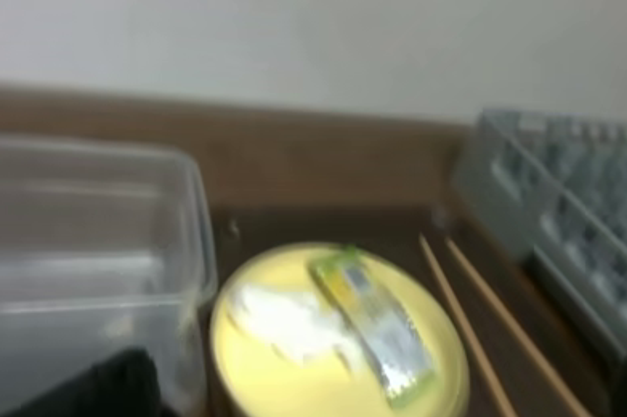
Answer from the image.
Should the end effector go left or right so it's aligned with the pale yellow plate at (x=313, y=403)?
left

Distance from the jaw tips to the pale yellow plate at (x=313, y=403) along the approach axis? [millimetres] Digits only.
179

